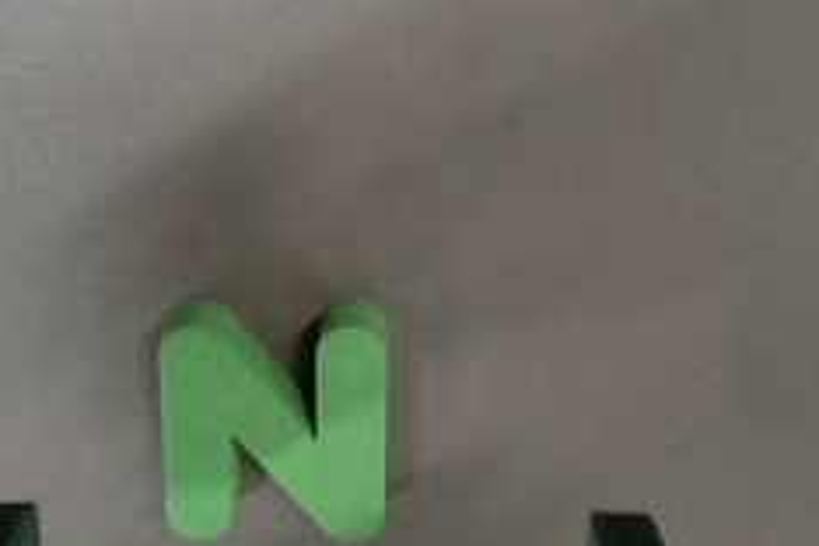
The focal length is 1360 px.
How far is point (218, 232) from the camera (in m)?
0.181
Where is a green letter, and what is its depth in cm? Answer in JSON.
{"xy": [225, 393], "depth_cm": 17.9}
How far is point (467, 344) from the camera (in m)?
0.186
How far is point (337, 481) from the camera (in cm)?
18.3
